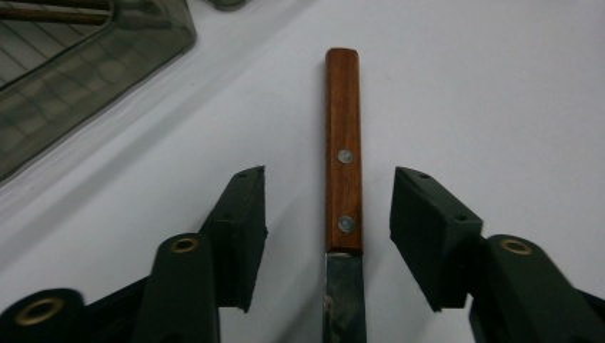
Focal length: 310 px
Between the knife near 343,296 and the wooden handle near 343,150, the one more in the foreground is the knife.
